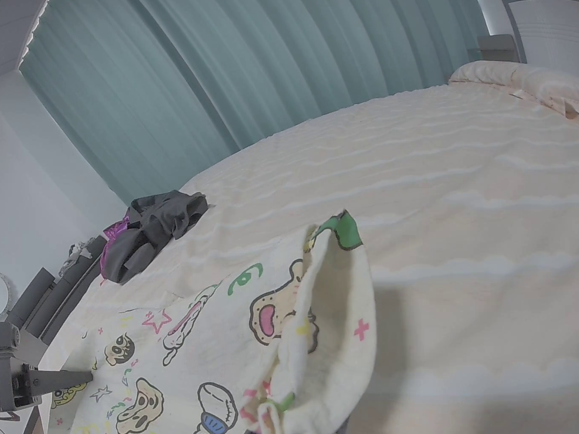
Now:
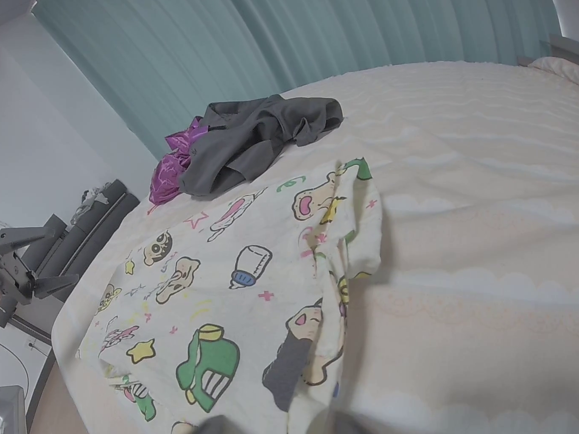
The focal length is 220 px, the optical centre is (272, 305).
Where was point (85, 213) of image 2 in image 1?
[71, 266]
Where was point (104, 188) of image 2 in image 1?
[88, 243]
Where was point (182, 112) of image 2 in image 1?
[154, 174]
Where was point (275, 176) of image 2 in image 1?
[148, 271]
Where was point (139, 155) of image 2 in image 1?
[119, 213]
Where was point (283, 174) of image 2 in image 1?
[151, 270]
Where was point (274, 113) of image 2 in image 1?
[157, 216]
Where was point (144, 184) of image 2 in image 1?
hidden
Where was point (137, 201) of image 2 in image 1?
hidden
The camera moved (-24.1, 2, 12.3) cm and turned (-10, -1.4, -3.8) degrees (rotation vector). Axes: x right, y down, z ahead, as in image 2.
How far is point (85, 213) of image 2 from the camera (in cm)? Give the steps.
Match in image 1: (71, 266)
Lens distortion: too large to triangulate
Depth ~ 146.1 cm
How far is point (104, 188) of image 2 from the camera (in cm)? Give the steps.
Match in image 1: (88, 243)
Lens distortion: too large to triangulate
Depth ~ 161.4 cm
